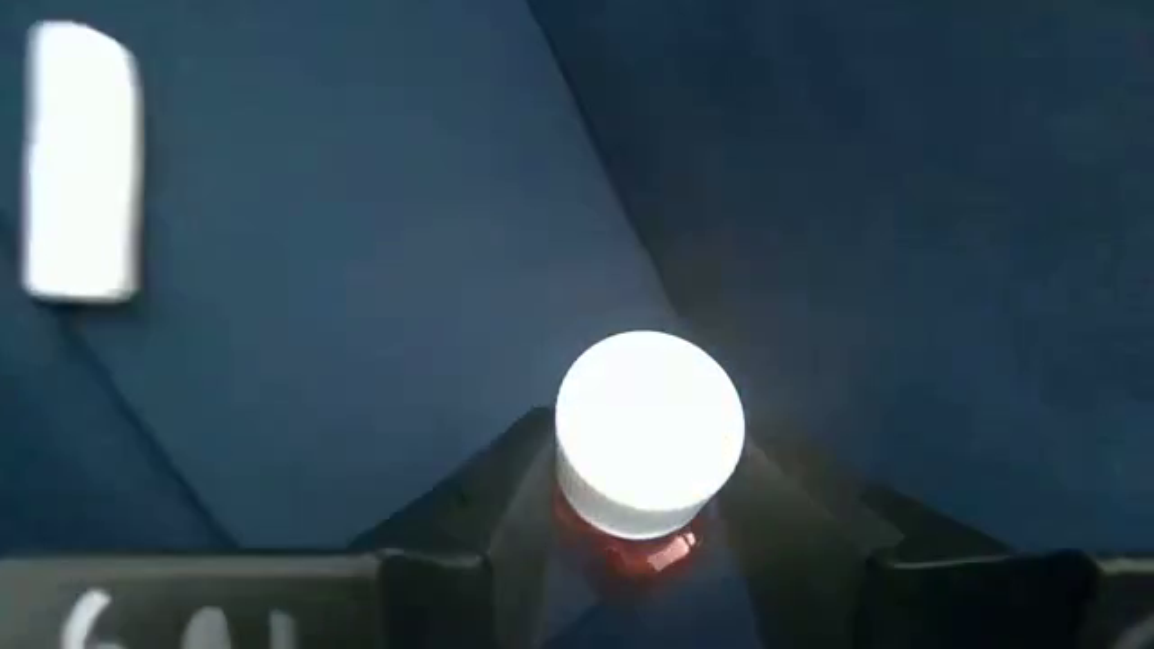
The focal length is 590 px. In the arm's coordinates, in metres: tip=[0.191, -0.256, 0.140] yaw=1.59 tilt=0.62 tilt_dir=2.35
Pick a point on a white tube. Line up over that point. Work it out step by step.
White tube: pixel (82, 163)
Going straight down, the gripper lands at: (449, 392)
Gap right in the picture ≈ -0.113 m
Gap up in the picture ≈ 0.070 m
Picture right, in the arm's axes = (cos(yaw), sin(yaw)) = (cos(1.59), sin(1.59)) = (-0.019, 1.000)
Picture up, in the arm's axes = (-sin(yaw), cos(yaw)) = (-1.000, -0.019)
Move = gap right × picture right + gap up × picture up = -0.113 × (-0.019, 1.000) + 0.070 × (-1.000, -0.019) = (-0.068, -0.114) m
Target = tip + move = (0.191, -0.256) + (-0.068, -0.114) = (0.123, -0.370) m
Length of the move = √((-0.068)² + (-0.114)²) = 0.133 m
Lined up already (within 0.02 m)? 0.133 ≥ 0.02, so no
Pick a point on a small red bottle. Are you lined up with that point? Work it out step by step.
Small red bottle: pixel (644, 442)
Going straight down, the gripper lands at: (449, 392)
Gap right in the picture ≈ -0.011 m (measured parallel to the ground, though from here the point appears right of the landing spot)
Gap up in the picture ≈ 0.000 m
Picture right, in the arm's axes = (cos(yaw), sin(yaw)) = (cos(1.59), sin(1.59)) = (-0.019, 1.000)
Picture up, in the arm's axes = (-sin(yaw), cos(yaw)) = (-1.000, -0.019)
Move = gap right × picture right + gap up × picture up = -0.011 × (-0.019, 1.000) + 0.000 × (-1.000, -0.019) = (0.000, -0.011) m
Target = tip + move = (0.191, -0.256) + (0.000, -0.011) = (0.191, -0.267) m
Length of the move = √(0.000² + (-0.011)²) = 0.011 m
Lined up (within 0.02 m)? 0.011 < 0.02, so yes
